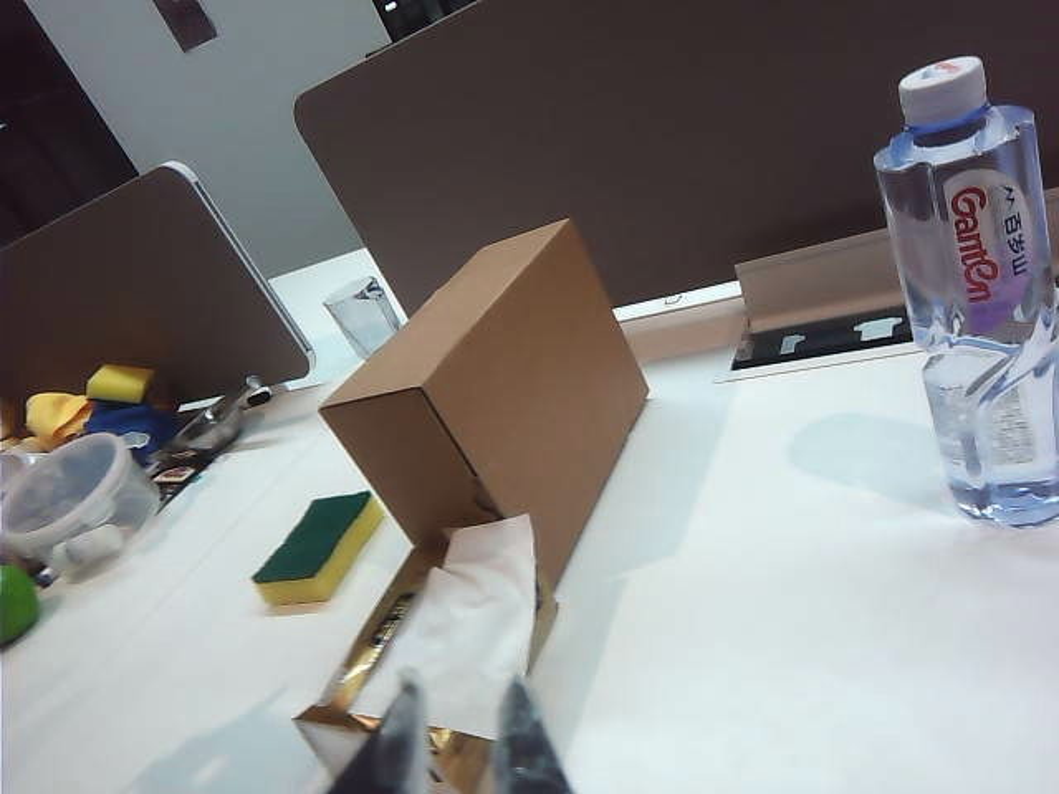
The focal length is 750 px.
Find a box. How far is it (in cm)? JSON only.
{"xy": [490, 387], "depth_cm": 47.2}
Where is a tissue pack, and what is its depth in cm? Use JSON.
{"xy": [440, 654], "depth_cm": 40.9}
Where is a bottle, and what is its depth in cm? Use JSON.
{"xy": [978, 282], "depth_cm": 32.8}
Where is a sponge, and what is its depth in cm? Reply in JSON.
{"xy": [320, 548], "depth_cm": 62.6}
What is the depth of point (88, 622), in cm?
75.7
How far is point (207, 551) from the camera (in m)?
0.781
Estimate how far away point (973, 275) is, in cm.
32.7
